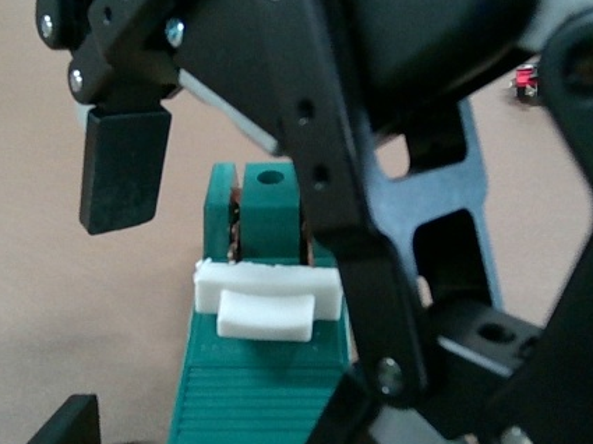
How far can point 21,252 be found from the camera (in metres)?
0.223

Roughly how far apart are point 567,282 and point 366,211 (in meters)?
0.028

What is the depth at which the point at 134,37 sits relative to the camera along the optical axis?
0.365 ft

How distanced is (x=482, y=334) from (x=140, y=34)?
88mm

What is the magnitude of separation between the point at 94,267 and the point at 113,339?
4.3cm

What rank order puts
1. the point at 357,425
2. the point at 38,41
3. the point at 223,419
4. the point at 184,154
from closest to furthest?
the point at 357,425
the point at 223,419
the point at 184,154
the point at 38,41

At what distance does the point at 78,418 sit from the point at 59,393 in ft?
0.110

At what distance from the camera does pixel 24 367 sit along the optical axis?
173mm

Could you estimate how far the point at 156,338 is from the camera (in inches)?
7.22

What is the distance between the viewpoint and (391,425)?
99mm

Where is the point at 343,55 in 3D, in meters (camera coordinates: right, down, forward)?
(0.007, -0.024, 0.079)

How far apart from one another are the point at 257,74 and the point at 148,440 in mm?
110

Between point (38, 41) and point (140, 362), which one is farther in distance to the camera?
point (38, 41)

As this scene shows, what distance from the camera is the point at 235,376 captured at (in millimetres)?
131

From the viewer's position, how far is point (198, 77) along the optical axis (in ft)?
0.348

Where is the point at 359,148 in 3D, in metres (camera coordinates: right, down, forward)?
(0.009, -0.011, 0.080)

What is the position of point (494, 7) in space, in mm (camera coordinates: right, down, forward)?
(25, -27, 67)

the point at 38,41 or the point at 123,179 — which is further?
the point at 38,41

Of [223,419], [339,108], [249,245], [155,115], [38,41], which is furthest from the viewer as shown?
[38,41]

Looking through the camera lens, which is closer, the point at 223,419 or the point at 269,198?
the point at 223,419

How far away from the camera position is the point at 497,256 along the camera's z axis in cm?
21.5

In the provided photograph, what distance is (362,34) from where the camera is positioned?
7.9 cm

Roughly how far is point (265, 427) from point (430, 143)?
0.071m
